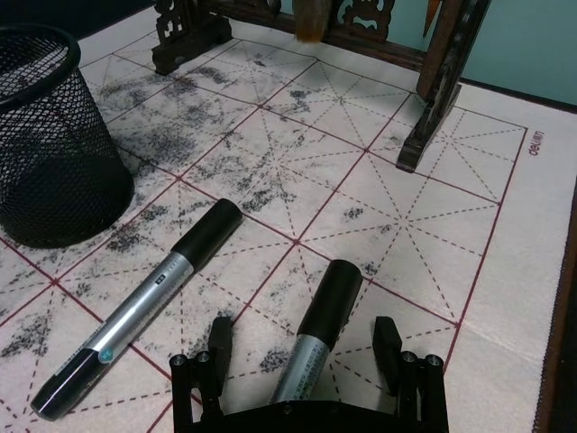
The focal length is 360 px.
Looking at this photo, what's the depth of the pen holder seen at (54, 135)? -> approximately 17.5 centimetres
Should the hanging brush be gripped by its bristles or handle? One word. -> Handle
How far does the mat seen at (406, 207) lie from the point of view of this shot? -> approximately 23.6 centimetres
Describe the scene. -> A pale mat printed with a red grid and dashed guide lines is spread out, with dark ink smudges over much of it. Two silver markers with black caps lie on it, near a black mesh cup and a carved dark wooden stand with brushes hanging from it. The dark jaws of a gripper are open at the bottom of the view, on either side of one of the markers.
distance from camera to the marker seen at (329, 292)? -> approximately 17.9 centimetres
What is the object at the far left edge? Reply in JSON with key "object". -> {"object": "black mesh cup"}
